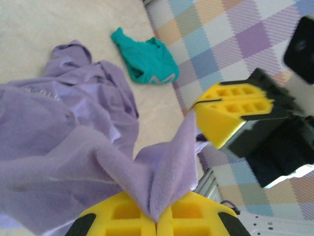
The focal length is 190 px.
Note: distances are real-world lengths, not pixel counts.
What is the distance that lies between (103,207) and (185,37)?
780 millimetres

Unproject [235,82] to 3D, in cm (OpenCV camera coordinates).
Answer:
(7.2, -3.3, 17.7)

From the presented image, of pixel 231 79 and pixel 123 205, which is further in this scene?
pixel 231 79

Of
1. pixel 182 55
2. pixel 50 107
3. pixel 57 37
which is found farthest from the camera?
pixel 182 55

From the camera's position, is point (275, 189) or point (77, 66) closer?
point (77, 66)

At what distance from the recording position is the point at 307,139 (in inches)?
6.05

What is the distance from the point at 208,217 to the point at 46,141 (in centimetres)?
22.0

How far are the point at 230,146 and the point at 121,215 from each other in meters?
0.114

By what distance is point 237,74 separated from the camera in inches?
26.93

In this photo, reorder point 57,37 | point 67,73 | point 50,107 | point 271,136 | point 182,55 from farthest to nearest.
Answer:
point 182,55 > point 57,37 > point 67,73 > point 50,107 > point 271,136

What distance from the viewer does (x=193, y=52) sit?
2.456ft

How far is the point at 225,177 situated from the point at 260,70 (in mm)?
663

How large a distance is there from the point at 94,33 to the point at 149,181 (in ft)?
1.611

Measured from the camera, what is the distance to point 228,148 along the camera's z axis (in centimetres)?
15.9

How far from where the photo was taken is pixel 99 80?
15.08 inches

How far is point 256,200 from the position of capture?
0.725 m

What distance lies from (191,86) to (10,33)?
59.9 cm

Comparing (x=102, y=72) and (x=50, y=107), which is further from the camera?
(x=102, y=72)

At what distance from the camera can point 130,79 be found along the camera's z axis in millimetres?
536

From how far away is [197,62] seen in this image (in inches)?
29.44

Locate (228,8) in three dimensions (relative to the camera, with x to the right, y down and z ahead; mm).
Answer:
(243, -374, 662)

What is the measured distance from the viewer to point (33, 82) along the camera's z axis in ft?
0.923

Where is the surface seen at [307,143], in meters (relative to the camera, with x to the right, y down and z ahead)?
(0.119, 0.020, 0.153)
